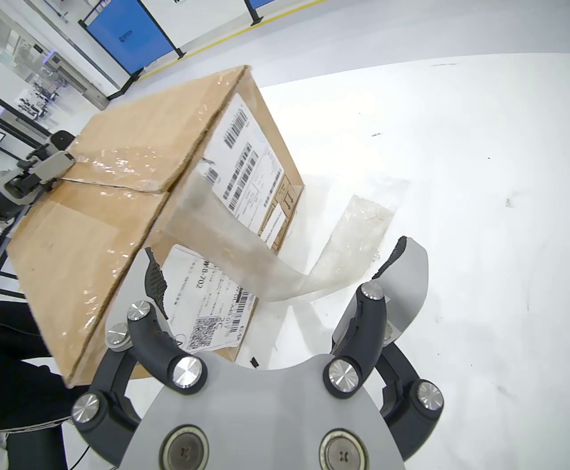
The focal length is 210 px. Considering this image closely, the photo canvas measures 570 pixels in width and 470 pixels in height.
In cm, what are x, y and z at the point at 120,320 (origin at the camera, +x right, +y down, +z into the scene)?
(-5.8, 3.5, 8.1)

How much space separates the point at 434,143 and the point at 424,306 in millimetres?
186

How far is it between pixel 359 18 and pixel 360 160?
2.12 m

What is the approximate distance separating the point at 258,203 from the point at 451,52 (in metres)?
1.63

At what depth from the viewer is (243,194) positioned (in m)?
0.20

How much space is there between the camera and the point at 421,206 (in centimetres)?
21.5

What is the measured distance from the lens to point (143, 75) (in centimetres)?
344.3

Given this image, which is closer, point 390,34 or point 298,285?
point 298,285

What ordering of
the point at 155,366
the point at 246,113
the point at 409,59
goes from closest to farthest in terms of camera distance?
the point at 155,366 → the point at 246,113 → the point at 409,59

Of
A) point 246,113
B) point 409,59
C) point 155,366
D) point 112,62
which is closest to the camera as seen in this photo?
point 155,366

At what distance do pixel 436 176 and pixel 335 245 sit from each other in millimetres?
132

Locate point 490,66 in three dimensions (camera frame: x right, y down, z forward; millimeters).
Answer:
(286, -212, 240)

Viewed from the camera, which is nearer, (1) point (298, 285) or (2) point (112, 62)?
(1) point (298, 285)

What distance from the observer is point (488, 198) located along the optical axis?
19.0 centimetres

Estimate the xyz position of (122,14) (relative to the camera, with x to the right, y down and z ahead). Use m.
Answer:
(-2.038, -2.935, 2.663)

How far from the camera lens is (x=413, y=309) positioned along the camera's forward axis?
8.0 centimetres

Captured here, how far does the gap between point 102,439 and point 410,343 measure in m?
0.20

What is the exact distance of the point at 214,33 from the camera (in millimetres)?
2640

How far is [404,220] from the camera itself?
0.22 m

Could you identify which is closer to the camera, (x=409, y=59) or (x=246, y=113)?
(x=246, y=113)

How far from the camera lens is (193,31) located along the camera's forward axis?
2691mm

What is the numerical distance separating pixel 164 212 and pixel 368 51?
1839 mm

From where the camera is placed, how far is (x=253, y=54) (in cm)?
207.3
